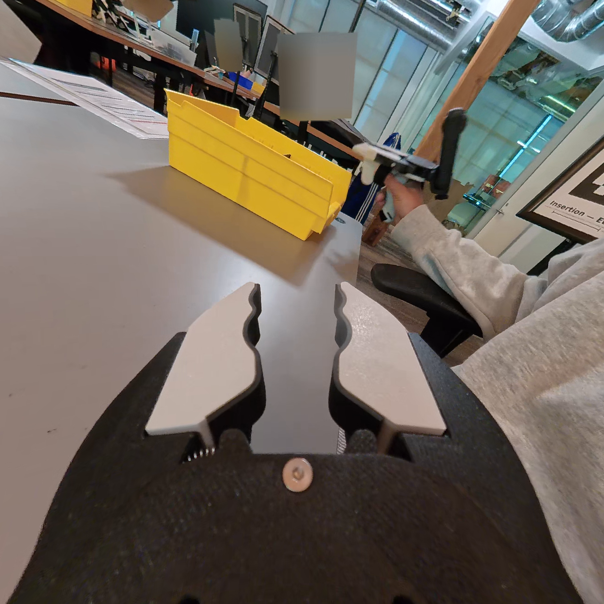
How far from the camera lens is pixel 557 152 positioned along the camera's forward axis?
278.0 centimetres

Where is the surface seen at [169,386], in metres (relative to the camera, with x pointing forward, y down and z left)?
(0.072, 0.024, 0.038)

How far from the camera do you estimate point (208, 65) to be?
3.137 metres

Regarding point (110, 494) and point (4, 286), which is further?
point (4, 286)

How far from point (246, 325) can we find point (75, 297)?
168 millimetres

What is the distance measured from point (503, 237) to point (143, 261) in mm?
3840

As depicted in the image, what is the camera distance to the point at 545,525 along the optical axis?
0.047m

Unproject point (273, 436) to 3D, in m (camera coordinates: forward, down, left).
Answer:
(0.168, 0.089, 0.019)

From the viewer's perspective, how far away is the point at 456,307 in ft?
1.240

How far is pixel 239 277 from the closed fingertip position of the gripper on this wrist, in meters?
0.154

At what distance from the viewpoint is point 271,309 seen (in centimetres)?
26.3

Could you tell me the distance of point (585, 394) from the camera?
19.0 centimetres

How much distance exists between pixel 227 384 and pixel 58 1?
2.879 meters

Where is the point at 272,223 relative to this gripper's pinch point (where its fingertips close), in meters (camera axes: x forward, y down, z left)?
(0.282, -0.123, 0.047)

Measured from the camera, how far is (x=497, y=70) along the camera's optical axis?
4355 millimetres

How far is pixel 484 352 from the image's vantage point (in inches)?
10.98

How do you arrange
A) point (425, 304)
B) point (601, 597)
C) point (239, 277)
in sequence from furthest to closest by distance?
point (425, 304) > point (239, 277) > point (601, 597)

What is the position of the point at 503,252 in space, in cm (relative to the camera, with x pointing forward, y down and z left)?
(293.0, -57.6, -232.6)

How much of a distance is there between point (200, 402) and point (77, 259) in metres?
0.220

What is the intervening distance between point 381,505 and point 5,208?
0.338 meters

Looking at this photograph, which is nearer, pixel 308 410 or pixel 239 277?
pixel 308 410

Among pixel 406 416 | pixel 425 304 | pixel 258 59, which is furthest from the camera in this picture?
pixel 258 59

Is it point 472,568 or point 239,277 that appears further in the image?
point 239,277

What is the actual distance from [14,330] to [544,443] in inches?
14.70

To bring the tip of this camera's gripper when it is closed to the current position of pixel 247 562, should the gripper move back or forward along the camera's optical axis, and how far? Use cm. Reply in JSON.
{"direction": "back", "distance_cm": 10.4}

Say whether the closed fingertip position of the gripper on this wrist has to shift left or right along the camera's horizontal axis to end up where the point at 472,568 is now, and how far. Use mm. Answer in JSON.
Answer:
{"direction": "right", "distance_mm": 28}

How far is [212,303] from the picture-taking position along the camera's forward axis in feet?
0.770
